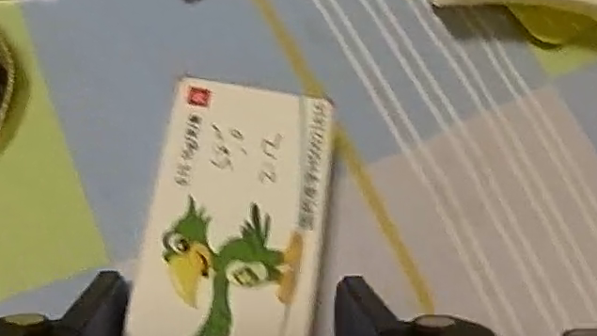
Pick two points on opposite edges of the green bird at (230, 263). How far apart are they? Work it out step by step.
Physical span ≈ 2.8 cm
Edge pixels: (171, 277), (300, 248)
Apparent span = √((300 − 171)² + (277 − 248)²) = 132 px
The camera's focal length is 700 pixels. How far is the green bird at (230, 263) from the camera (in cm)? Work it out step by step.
Depth = focal length × physical span / apparent span = 700 × 2.8 / 132 = 14.8 cm
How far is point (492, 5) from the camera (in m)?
0.221
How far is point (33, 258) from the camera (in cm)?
17.3
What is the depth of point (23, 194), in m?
0.181
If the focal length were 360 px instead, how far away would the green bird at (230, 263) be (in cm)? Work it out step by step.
Depth = focal length × physical span / apparent span = 360 × 2.8 / 132 = 7.6 cm
